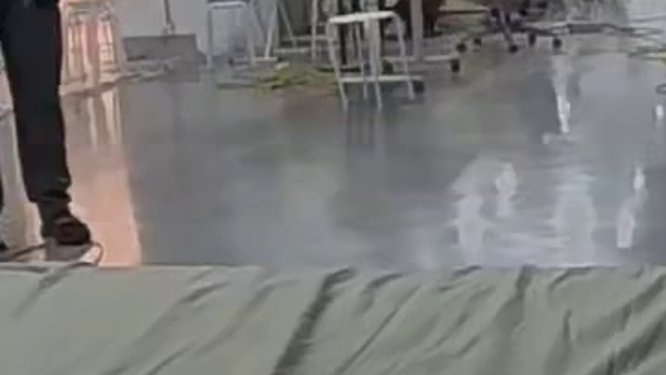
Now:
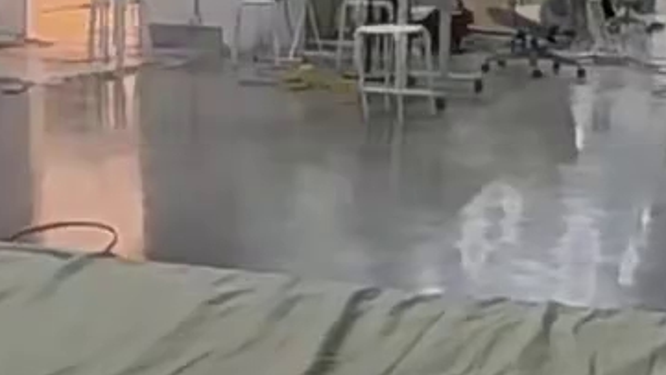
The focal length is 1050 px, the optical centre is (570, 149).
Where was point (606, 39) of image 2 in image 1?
[580, 7]
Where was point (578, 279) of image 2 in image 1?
[575, 246]
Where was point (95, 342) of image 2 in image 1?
[73, 350]
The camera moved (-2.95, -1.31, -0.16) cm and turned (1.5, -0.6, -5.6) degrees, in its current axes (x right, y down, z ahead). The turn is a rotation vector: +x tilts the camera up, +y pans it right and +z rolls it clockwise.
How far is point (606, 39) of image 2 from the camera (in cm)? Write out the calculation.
In image 1: (580, 7)
Lens distortion: small
Corrected for the turn = (580, 7) rotated by (-1.5, 0.6, 5.6) degrees = (603, 37)
Shift in x = 603 - 606 = -3 px, too small to triangulate
Depth by eye: about 683.3 cm
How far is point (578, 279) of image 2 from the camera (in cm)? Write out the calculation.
In image 1: (575, 246)
Lens distortion: small
Corrected for the turn = (575, 246) rotated by (-1.5, 0.6, 5.6) degrees = (575, 274)
Shift in y = 274 - 279 = -5 px, too small to triangulate
Depth by eye: about 294.8 cm
